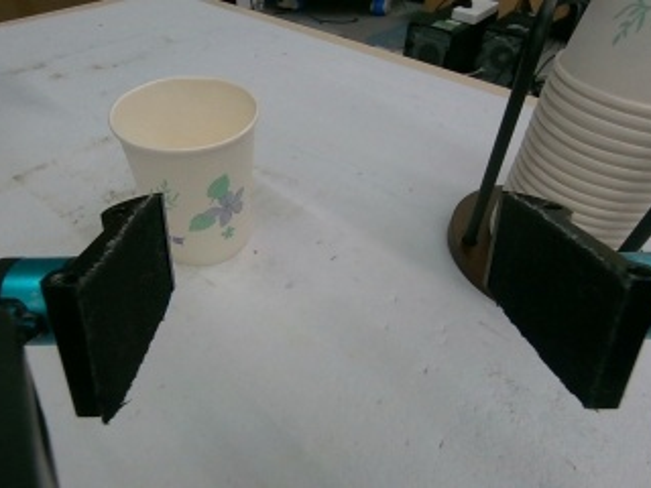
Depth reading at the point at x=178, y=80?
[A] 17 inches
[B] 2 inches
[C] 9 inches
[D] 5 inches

C

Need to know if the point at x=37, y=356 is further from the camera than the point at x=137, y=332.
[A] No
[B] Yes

B

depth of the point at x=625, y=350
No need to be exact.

3 inches

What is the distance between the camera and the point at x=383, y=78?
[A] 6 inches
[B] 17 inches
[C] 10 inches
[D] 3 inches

B

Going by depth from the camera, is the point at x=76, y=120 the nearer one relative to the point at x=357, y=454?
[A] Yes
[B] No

B

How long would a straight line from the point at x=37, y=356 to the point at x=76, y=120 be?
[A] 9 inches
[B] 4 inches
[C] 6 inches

A

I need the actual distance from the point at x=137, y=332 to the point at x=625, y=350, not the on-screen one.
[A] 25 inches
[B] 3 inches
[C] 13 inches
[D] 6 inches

B

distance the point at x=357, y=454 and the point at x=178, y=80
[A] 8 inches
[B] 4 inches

A

